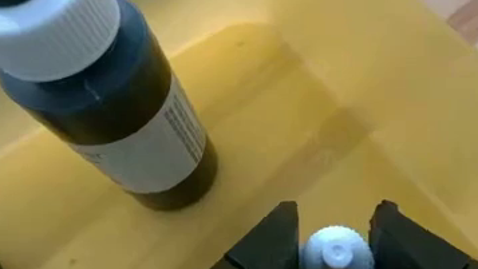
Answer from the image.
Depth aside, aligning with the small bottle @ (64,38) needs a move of 5.8 centimetres left and 4.7 centimetres up.
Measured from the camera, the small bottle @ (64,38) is 8.8 centimetres away.
